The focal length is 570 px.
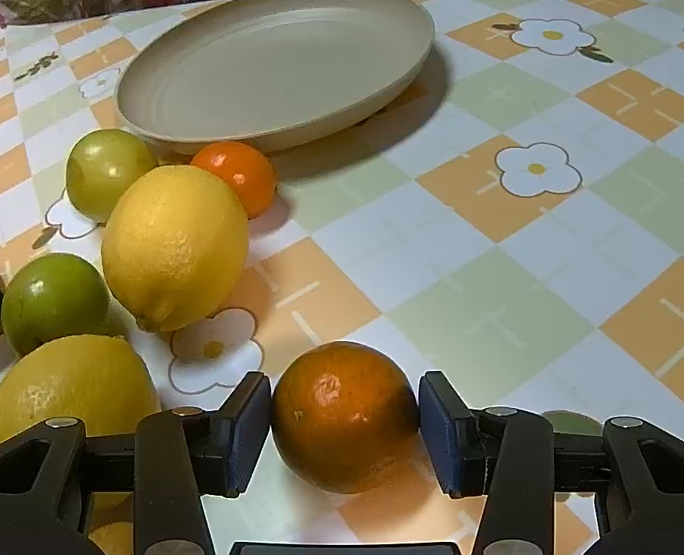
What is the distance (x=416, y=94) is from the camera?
31.0 centimetres

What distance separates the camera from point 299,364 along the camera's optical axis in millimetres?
141

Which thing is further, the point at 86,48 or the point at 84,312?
the point at 86,48

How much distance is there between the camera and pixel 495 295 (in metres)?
0.21

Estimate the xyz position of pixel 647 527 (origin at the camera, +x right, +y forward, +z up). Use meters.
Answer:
(0.037, 0.058, -0.031)

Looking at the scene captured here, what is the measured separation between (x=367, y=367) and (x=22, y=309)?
0.14 m

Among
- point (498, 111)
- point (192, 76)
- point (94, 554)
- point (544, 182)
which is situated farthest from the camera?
point (192, 76)

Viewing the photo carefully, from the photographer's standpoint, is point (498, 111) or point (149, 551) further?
point (498, 111)

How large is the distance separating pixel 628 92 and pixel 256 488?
276 mm

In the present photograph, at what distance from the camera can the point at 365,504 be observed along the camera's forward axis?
170 mm

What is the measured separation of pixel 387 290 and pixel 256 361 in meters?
0.06

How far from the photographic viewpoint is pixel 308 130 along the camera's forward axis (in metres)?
0.26

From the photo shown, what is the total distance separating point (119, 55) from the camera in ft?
1.39

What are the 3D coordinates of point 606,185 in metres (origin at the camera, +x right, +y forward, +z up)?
(0.120, 0.240, 0.041)

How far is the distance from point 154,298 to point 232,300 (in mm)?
44

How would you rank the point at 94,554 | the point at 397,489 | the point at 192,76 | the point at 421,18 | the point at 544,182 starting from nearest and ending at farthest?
the point at 94,554, the point at 397,489, the point at 544,182, the point at 421,18, the point at 192,76

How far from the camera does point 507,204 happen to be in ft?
0.80

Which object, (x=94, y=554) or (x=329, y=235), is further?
(x=329, y=235)

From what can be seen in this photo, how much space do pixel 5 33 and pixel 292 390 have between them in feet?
2.15

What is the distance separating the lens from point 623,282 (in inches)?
8.06

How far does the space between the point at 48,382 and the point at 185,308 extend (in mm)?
60

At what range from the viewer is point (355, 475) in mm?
130

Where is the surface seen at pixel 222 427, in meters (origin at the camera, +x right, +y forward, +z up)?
(-0.023, 0.104, -0.028)
